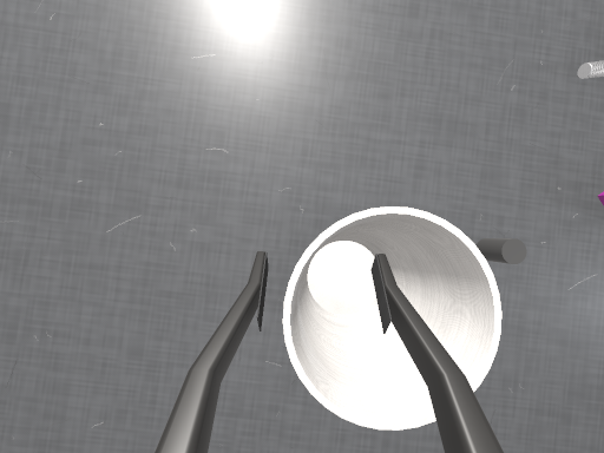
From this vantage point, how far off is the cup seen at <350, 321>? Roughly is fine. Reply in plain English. Depth: 21cm.
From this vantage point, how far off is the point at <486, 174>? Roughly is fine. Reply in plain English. Depth: 24cm.
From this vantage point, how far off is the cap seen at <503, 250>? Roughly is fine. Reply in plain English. Depth: 21cm.
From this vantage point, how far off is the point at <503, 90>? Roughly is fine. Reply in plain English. Depth: 24cm.
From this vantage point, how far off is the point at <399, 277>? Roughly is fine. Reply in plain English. Depth: 20cm.
